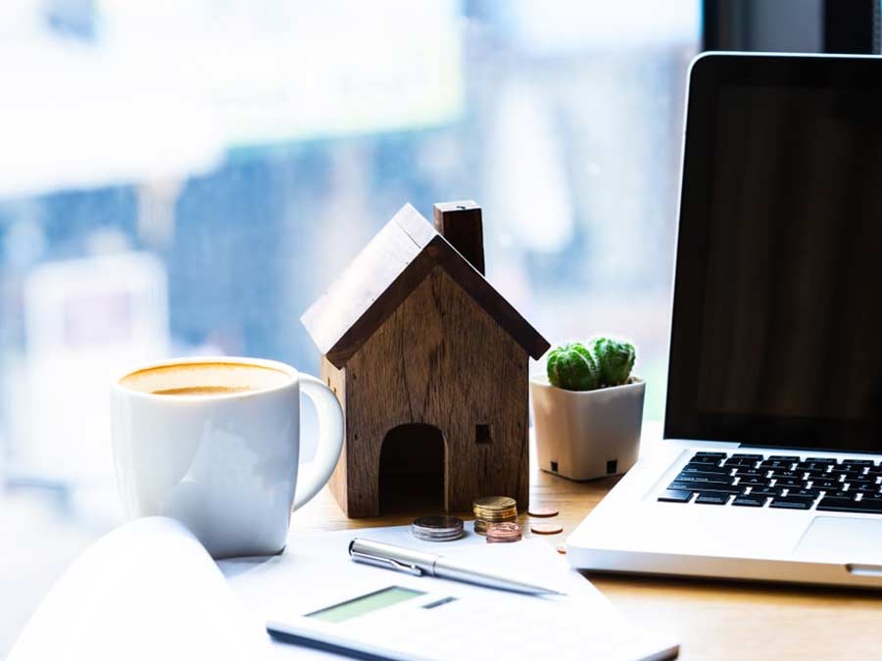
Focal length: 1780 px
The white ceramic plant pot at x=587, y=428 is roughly 2.4 inches across.
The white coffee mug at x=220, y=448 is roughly 3.9 inches across.
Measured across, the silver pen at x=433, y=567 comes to 0.4 inches.
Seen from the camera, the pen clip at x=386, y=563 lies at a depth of 35.1 inches.
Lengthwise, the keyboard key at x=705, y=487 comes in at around 1.5 inches.
